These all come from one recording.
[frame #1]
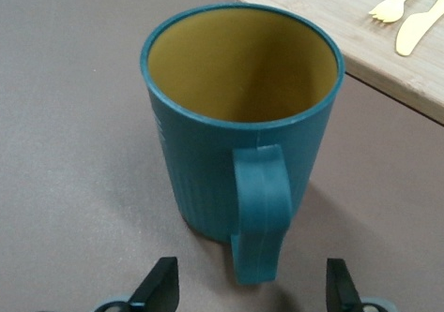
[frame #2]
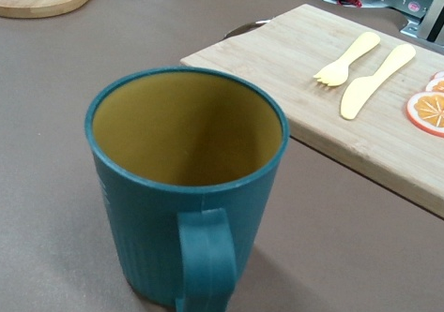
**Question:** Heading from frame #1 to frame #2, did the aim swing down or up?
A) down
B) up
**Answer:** B

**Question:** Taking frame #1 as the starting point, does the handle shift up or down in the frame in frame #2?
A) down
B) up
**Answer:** A

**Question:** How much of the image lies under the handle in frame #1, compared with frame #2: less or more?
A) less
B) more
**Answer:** B

